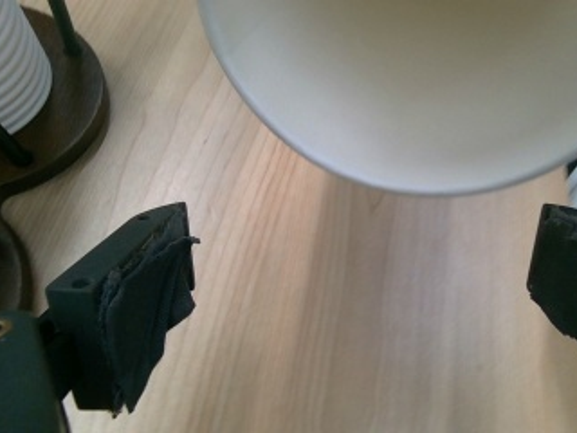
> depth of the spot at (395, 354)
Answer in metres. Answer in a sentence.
The depth of the spot at (395, 354) is 0.179 metres.
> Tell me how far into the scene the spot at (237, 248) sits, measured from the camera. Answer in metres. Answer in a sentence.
Measured from the camera, the spot at (237, 248) is 0.189 metres away.
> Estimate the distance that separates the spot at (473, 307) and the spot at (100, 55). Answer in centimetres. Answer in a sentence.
The spot at (473, 307) and the spot at (100, 55) are 24.1 centimetres apart.
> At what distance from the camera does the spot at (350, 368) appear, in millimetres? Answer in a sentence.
The spot at (350, 368) has a depth from the camera of 174 millimetres.
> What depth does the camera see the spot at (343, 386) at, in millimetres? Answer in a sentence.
The camera is separated from the spot at (343, 386) by 170 millimetres.
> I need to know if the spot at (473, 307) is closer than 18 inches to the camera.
Yes
